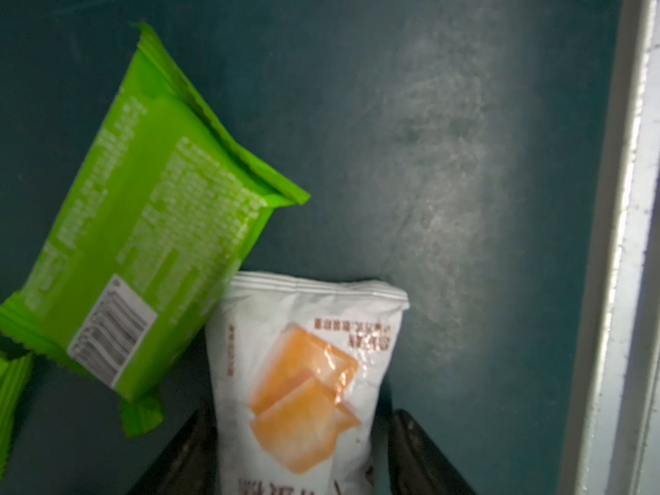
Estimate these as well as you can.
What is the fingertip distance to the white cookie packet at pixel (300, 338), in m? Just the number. 0.036
